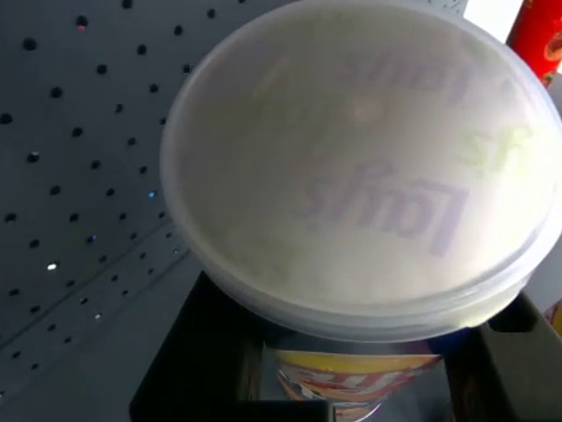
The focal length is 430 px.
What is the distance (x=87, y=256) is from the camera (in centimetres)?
29.3

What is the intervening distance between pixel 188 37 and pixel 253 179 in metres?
0.221

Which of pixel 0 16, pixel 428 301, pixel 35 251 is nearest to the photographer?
pixel 428 301

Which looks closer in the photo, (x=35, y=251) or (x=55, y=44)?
(x=55, y=44)

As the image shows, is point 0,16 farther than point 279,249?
Yes

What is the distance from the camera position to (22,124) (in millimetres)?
218

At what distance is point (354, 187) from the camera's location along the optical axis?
66mm

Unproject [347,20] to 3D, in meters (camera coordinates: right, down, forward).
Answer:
(0.012, -0.034, 0.076)

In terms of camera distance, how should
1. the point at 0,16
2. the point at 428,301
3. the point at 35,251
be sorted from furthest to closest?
the point at 35,251 → the point at 0,16 → the point at 428,301

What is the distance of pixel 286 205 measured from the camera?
0.066 meters

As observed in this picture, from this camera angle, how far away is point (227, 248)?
6.5cm

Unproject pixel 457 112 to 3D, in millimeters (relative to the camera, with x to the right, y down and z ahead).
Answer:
(30, -16, 69)

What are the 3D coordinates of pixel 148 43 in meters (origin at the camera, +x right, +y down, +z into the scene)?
(-0.073, -0.093, 0.244)

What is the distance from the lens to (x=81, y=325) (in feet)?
1.042

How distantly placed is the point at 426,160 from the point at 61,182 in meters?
0.235

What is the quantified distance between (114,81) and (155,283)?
17.2cm

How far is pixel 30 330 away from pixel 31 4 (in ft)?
0.653

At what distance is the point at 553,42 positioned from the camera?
40.3 centimetres

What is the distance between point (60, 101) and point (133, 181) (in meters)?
0.074

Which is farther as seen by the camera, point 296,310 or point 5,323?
point 5,323

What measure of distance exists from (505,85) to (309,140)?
0.115 feet

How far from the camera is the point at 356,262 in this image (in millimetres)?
62

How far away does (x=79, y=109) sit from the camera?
235 millimetres
